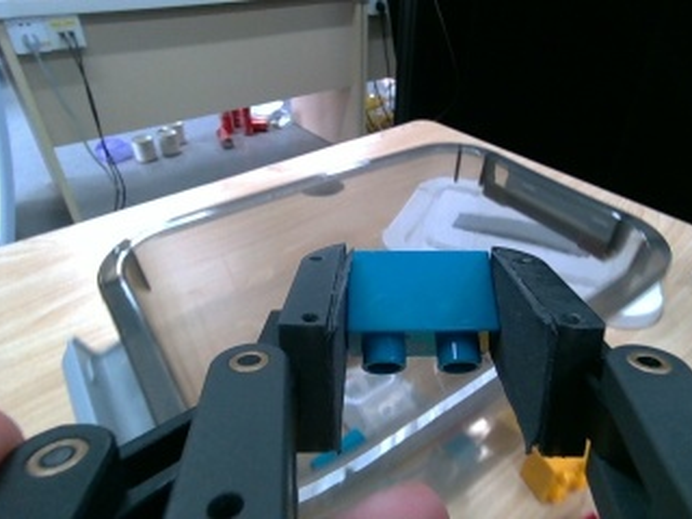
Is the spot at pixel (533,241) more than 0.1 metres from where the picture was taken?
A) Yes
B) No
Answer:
A
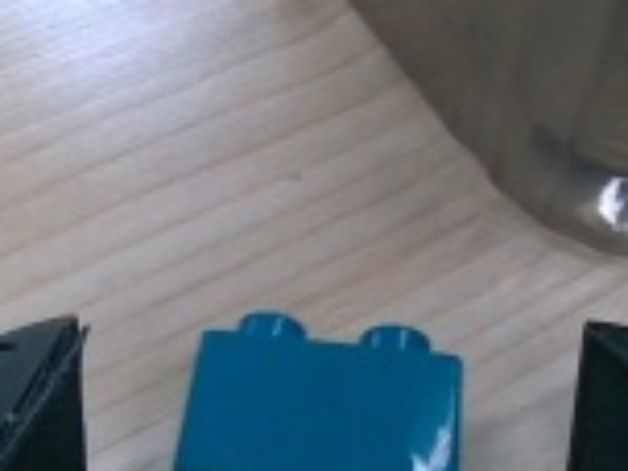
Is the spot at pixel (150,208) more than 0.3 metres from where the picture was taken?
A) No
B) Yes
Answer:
A
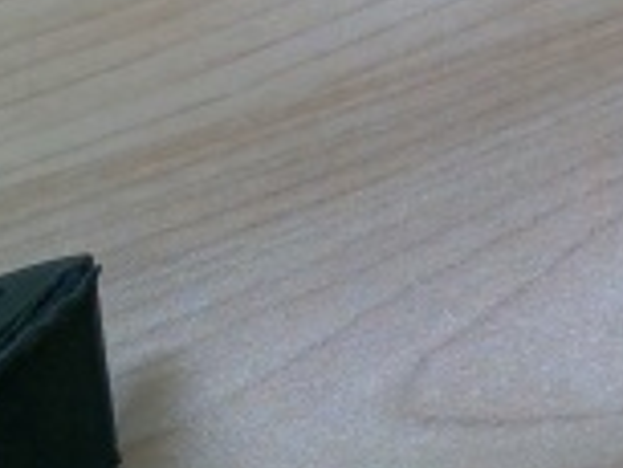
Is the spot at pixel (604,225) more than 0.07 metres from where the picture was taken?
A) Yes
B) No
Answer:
A
